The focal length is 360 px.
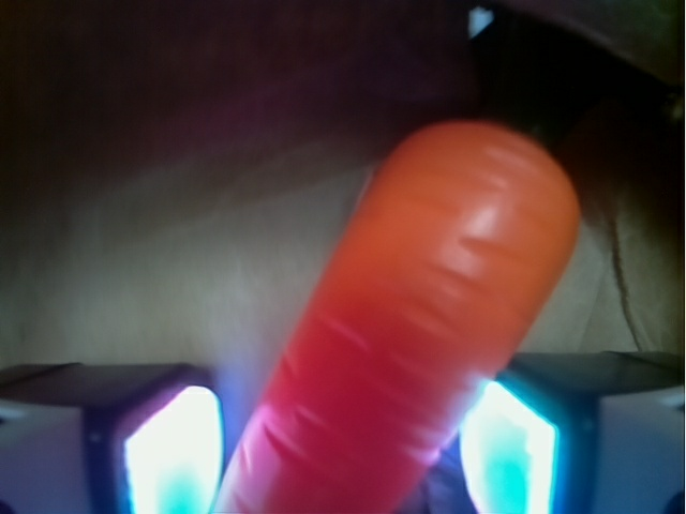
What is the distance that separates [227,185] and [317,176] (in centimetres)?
1.9

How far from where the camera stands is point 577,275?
69mm

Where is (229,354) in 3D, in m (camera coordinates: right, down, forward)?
(-0.018, 0.018, 0.067)

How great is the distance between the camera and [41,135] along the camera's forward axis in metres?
0.065

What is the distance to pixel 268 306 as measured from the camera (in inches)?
2.73

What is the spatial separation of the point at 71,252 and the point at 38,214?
0.011 metres

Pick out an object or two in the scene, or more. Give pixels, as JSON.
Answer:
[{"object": "carrot", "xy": [418, 321]}]

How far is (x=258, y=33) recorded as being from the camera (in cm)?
6.6

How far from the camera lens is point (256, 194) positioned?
2.88 inches

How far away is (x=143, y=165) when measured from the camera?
7.0 centimetres

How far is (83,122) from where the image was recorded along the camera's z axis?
0.217 feet

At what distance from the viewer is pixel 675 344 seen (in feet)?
0.215

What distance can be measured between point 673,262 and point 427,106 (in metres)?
0.061

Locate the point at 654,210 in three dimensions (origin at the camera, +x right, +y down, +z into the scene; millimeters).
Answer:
(68, -11, 66)
